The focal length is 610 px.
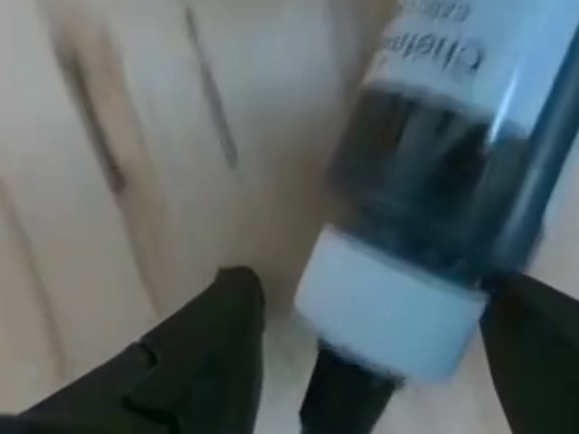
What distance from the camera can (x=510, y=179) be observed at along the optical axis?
0.08 meters

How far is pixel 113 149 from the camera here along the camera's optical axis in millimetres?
108

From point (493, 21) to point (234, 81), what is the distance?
4.7 centimetres

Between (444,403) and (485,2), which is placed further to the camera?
(444,403)

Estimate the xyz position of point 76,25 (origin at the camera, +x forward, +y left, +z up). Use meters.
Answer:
(0.106, 0.037, 0.033)

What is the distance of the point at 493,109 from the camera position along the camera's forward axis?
8.0cm

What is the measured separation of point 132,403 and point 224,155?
0.185 feet

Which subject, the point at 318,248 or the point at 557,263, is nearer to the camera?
the point at 318,248

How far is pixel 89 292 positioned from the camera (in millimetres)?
110

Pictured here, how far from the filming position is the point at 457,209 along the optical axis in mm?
82

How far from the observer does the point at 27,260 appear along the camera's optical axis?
109mm

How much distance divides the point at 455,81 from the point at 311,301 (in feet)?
0.12

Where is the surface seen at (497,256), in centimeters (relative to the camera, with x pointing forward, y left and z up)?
(8.3, -2.9, -0.5)

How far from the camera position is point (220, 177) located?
0.361 ft

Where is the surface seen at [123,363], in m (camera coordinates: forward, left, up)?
(0.072, 0.019, -0.017)

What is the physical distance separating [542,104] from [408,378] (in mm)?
43

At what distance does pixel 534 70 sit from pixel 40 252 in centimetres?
8.6

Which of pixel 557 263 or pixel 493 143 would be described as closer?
pixel 493 143

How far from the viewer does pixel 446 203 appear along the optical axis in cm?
8.2

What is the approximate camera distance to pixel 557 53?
3.14 inches

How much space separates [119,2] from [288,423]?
82 millimetres
